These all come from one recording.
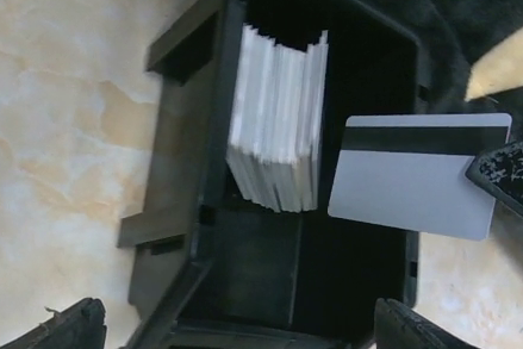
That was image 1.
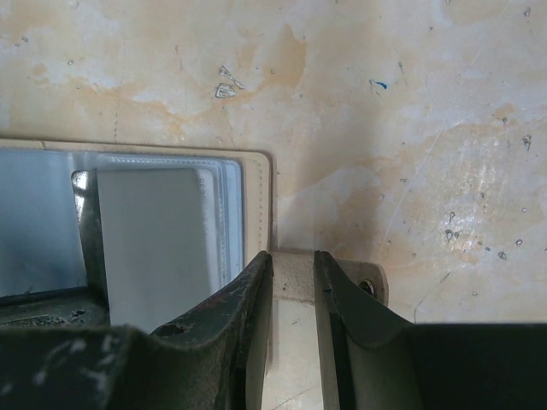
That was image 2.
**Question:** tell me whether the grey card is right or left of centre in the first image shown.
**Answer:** right

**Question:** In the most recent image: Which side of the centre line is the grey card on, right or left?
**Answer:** left

